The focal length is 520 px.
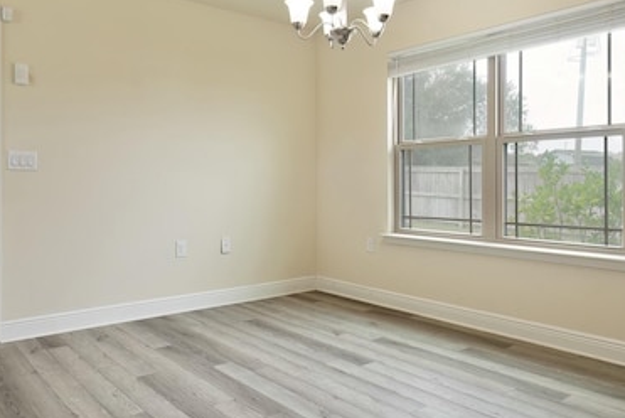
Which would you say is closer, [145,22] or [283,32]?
[145,22]

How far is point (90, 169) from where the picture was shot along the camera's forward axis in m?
3.64

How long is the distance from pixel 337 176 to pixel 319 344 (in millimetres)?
1861

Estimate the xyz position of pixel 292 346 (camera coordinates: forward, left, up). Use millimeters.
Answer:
(3263, 126, -859)

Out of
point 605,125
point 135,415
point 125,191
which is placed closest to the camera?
point 135,415

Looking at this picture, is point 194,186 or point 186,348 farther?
point 194,186

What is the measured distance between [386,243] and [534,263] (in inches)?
50.1

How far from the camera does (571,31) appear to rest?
10.2 ft

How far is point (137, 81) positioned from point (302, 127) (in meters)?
1.59

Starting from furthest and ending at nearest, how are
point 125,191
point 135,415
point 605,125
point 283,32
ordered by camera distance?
point 283,32, point 125,191, point 605,125, point 135,415

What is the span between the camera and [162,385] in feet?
8.68

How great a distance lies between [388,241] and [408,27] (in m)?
1.73

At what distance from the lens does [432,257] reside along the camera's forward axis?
395 centimetres

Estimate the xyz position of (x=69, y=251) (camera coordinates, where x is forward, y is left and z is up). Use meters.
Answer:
(3.59, 1.68, -0.29)

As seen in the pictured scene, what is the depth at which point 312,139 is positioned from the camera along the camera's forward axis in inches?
193

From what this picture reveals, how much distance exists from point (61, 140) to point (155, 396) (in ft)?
6.42

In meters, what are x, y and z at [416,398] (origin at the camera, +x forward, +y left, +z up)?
(2.49, -0.50, -0.90)

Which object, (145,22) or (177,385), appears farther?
(145,22)

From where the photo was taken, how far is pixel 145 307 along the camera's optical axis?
12.9ft

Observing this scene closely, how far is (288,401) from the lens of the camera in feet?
8.03

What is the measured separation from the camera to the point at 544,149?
3.39m

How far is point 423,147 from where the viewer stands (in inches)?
161

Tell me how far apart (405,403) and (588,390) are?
37.3 inches
